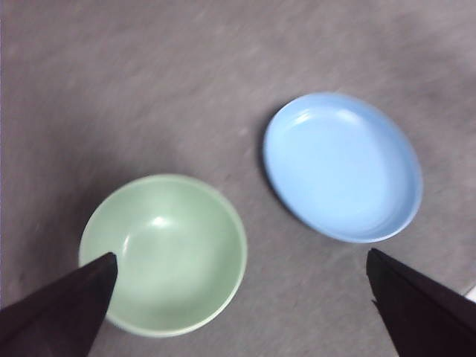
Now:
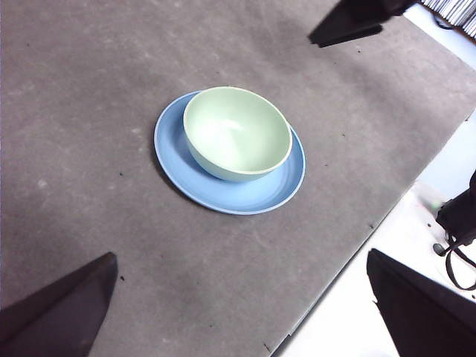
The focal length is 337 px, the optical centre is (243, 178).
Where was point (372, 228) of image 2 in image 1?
out of view
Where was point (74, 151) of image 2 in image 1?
[185, 149]
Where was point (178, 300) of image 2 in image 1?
[276, 321]
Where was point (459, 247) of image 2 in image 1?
out of view
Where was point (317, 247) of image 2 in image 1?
hidden
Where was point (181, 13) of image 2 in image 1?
[294, 1]
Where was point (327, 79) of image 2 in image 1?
[446, 88]
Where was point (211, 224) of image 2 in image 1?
[311, 244]
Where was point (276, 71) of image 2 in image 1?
[390, 75]
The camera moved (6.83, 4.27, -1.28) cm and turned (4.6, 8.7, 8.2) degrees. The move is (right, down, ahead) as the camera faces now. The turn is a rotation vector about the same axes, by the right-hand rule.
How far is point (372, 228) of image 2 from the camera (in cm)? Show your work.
Match in image 1: out of view, so can't triangulate
Estimated depth ~ 46.1 cm
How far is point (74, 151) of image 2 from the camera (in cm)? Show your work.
Match in image 1: (185, 149)
Lens distortion: small
With the camera's turn undone = (185, 149) rotated by (-4.6, -8.7, -8.2) degrees = (129, 188)
Shift in x = 129 - 74 = 55 px
Pixels from centre = 129 - 243 = -114 px
Depth = (focal length * move right - pixels from centre * move ahead) / shift = (337 * 6.83 - (-114) * (-1.28)) / 55 = (2301.71 - 145.92) / 55 = 2155.79 / 55 = 39.2 cm
